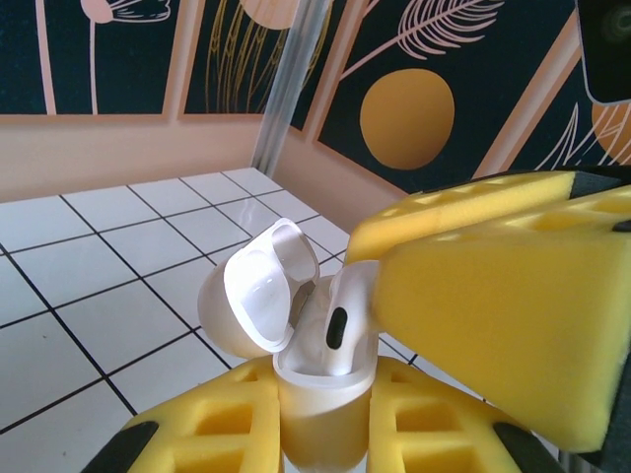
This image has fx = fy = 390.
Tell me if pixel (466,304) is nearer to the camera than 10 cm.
Yes.

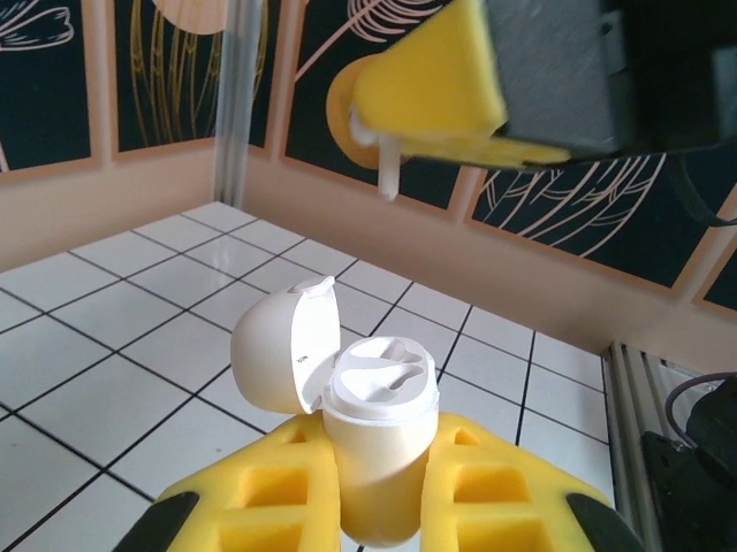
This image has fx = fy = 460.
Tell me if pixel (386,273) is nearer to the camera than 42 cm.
No.

